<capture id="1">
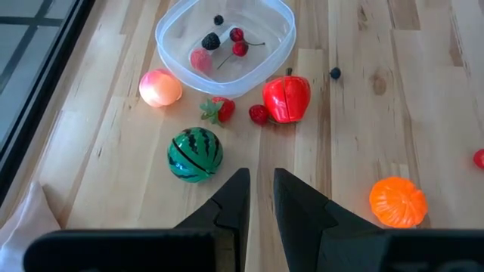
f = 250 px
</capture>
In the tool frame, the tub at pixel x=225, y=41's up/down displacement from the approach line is 7 centimetres up.
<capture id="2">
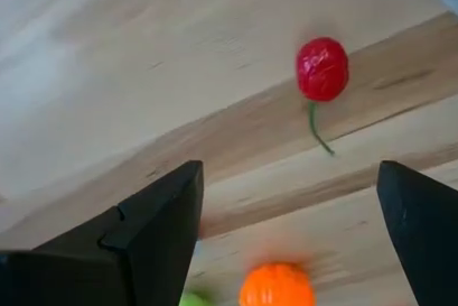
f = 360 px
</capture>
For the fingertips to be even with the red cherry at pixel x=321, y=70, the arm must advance 5 centimetres.
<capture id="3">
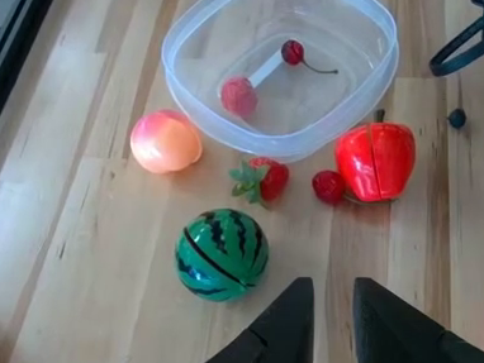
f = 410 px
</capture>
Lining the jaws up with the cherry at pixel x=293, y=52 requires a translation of 2 centimetres to the left and 8 centimetres up.
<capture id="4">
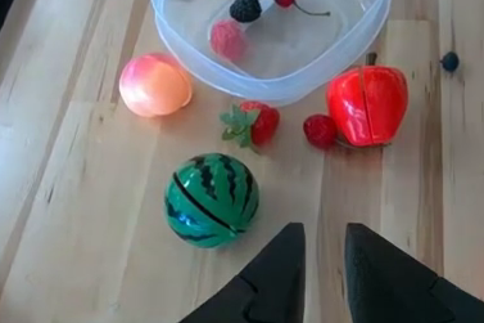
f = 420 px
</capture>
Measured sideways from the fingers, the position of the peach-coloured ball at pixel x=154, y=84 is 12 centimetres to the left.
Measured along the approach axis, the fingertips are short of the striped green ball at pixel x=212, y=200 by 13 centimetres.
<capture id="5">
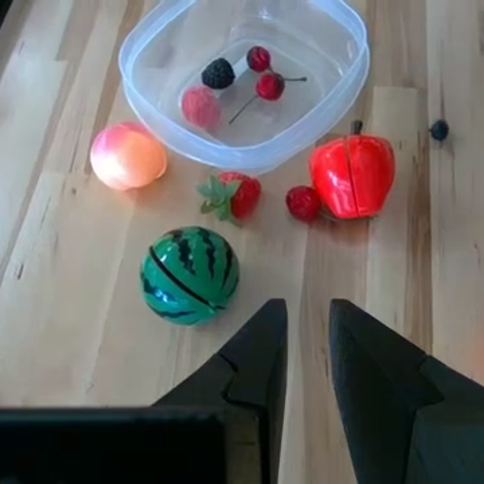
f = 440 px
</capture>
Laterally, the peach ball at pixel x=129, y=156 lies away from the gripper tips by 12 centimetres to the left.
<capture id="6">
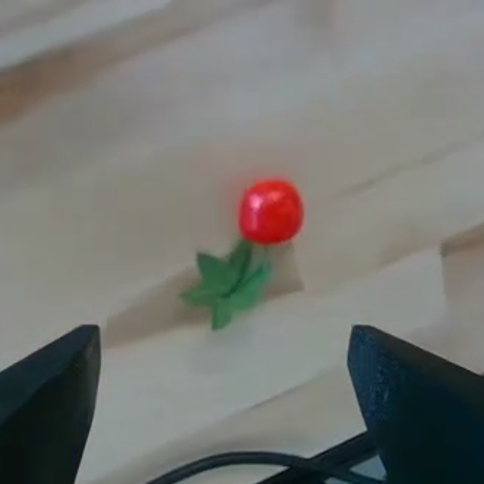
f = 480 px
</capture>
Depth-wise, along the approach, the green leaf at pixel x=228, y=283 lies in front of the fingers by 9 centimetres.
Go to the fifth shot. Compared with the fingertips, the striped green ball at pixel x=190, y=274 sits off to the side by 6 centimetres to the left.
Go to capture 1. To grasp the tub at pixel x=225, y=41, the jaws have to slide left.
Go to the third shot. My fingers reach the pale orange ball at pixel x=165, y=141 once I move 12 centimetres to the left, 1 centimetre up and 22 centimetres forward.
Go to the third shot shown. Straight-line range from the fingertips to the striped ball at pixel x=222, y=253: 15 centimetres.
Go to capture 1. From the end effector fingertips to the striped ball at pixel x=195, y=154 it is 15 centimetres.
